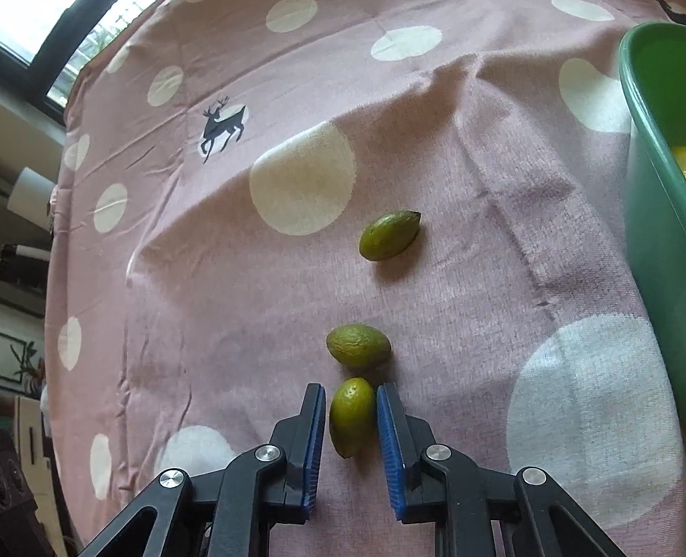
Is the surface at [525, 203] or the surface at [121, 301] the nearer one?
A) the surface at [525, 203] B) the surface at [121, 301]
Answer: A
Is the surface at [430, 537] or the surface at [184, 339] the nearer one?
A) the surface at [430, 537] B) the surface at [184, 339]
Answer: A
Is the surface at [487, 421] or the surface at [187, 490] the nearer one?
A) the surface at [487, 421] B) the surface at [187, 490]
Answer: B
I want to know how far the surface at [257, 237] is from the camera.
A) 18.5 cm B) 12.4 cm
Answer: A
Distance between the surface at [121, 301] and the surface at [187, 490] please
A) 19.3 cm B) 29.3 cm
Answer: B
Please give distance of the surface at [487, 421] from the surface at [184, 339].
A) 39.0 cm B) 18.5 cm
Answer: B
